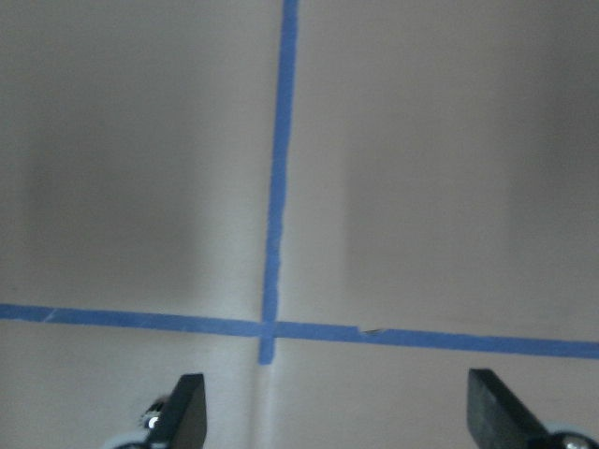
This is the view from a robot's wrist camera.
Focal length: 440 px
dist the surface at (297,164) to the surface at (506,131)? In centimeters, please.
12.3
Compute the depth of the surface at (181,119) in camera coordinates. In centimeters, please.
26.3
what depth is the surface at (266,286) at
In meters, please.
0.265
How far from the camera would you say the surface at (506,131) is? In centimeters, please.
25.1
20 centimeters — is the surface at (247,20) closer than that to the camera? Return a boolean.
False
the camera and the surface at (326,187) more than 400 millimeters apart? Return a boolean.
False
